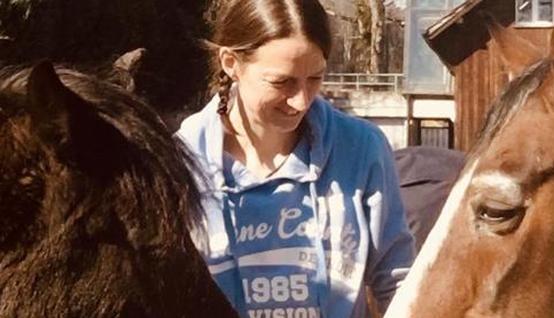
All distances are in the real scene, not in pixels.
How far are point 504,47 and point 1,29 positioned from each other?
15.3 meters

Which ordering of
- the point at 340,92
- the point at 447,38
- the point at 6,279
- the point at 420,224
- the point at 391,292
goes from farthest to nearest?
the point at 340,92 > the point at 447,38 > the point at 420,224 > the point at 391,292 > the point at 6,279

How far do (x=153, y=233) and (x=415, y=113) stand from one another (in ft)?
98.1

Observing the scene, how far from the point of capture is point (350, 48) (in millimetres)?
37799

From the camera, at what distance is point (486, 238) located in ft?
8.47

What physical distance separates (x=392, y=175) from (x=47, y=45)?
16861mm

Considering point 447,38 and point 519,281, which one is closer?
point 519,281

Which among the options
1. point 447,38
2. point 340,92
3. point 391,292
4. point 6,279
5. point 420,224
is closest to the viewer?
point 6,279

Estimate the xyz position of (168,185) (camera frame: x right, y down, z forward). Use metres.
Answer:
(-0.24, 0.06, 2.39)

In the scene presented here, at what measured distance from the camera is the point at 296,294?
2572 millimetres

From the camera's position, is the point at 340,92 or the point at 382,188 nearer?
the point at 382,188

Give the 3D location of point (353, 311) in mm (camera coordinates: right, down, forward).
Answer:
(187, 371, 2635)

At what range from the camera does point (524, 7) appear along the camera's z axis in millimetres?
25162

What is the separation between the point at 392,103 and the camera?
1313 inches

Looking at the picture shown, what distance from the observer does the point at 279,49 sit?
2.52m

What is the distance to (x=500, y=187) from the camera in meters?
2.54

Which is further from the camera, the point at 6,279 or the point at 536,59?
the point at 536,59

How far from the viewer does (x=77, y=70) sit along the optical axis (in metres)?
2.54

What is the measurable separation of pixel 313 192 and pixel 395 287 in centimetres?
33

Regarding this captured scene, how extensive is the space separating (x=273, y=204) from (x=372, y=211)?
9.5 inches

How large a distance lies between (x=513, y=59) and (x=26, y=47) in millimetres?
16276

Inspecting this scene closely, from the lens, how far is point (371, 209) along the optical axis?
2.66 meters

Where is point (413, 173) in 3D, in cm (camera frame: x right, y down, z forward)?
(82, 9, 659)
